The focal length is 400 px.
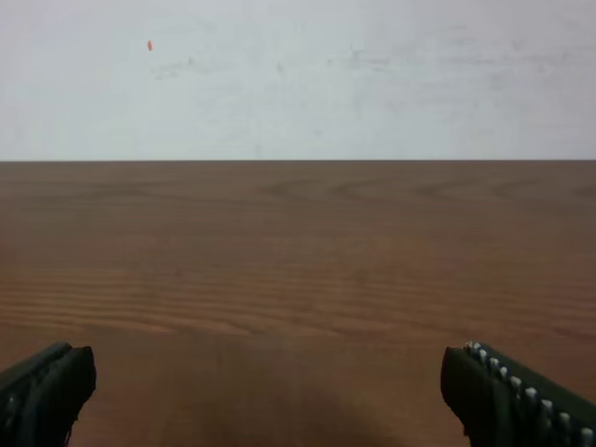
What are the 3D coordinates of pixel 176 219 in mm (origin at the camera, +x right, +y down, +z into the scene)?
(-141, -5, 461)

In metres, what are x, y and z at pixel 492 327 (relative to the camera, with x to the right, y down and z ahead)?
(0.154, 0.083, 0.330)

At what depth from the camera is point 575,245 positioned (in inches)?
16.89

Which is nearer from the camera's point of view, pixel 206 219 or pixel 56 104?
pixel 206 219

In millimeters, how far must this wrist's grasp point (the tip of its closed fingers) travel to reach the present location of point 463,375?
48

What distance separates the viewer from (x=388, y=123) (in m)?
0.579

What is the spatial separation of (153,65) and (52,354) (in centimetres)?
51.8

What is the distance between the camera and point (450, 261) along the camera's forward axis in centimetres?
40.2

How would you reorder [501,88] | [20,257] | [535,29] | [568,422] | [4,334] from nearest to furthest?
[568,422] < [4,334] < [20,257] < [535,29] < [501,88]

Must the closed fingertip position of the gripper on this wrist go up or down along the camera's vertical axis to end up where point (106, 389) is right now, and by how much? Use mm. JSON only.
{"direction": "down", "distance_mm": 81}

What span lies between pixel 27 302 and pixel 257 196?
27.4 cm

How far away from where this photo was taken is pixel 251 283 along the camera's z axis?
14.45 inches

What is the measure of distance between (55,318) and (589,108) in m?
0.702

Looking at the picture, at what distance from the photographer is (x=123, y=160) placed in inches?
23.43

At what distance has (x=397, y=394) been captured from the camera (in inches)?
10.84

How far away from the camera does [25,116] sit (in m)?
0.553

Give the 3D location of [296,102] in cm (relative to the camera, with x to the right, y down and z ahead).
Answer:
(-0.3, -16.7, 55.8)

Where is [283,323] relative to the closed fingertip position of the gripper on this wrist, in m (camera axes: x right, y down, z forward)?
(-0.005, 0.047, 0.233)

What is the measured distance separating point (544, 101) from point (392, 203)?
0.276 meters

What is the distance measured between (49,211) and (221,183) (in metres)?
0.216

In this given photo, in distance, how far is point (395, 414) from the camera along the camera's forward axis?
0.263 m

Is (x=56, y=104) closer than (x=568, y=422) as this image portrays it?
No

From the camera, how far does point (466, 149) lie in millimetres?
606

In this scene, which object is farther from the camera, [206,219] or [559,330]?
[206,219]

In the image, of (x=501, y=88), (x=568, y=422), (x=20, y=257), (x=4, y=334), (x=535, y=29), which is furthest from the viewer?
(x=501, y=88)

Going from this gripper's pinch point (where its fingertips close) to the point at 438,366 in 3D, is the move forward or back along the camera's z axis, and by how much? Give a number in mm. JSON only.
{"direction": "forward", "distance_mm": 201}

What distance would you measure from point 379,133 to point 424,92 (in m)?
0.079
